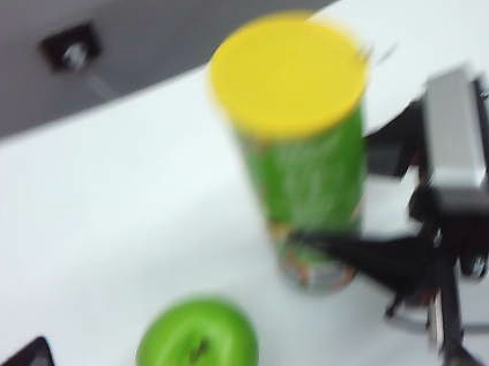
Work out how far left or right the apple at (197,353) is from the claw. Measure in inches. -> 2.1 in to the left.
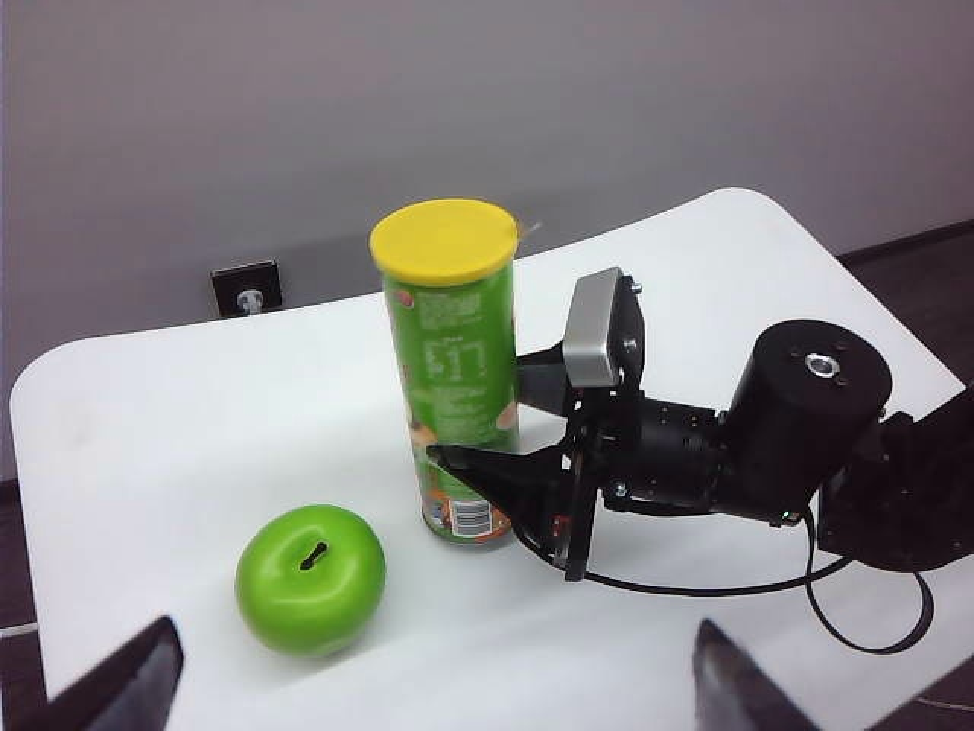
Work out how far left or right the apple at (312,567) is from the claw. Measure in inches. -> 3.6 in to the left.
